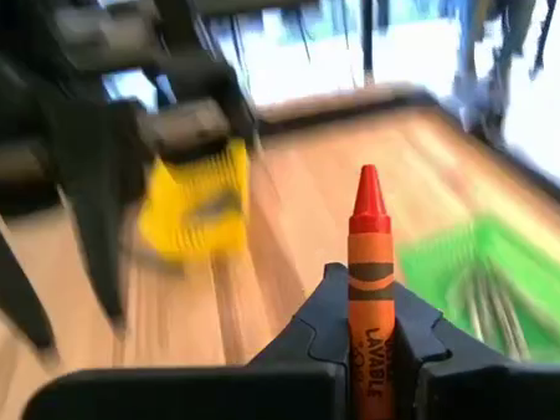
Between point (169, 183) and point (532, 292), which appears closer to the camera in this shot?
point (532, 292)

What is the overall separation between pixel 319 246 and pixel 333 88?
0.456 meters

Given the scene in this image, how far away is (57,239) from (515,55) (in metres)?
3.163

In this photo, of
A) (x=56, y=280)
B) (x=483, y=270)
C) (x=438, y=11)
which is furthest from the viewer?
(x=438, y=11)

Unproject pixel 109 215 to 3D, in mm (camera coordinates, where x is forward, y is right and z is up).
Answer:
(133, -53, -2)

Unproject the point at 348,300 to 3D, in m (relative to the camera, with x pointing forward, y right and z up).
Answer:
(0.073, 0.013, -0.016)

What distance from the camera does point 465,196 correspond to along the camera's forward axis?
1.635 feet

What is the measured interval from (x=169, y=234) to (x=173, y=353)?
14.9 cm

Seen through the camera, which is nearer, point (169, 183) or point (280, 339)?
point (280, 339)

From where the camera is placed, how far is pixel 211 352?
1.223 ft

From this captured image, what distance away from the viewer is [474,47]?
2.615 metres

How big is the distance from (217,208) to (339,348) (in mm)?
482

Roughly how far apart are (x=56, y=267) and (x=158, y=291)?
0.142 meters

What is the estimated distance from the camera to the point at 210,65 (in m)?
0.182

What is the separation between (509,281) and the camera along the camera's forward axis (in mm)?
370

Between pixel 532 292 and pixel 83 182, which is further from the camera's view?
pixel 532 292

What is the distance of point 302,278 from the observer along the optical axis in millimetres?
428

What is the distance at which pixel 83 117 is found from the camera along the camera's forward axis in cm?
14.2

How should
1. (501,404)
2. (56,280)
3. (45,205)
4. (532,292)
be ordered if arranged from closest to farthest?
(501,404) < (45,205) < (532,292) < (56,280)

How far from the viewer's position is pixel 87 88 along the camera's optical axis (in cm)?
15.8

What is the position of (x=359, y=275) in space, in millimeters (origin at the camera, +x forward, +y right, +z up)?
(71, 14, -12)

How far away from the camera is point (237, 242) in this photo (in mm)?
449

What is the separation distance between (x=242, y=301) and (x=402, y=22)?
3.451 meters
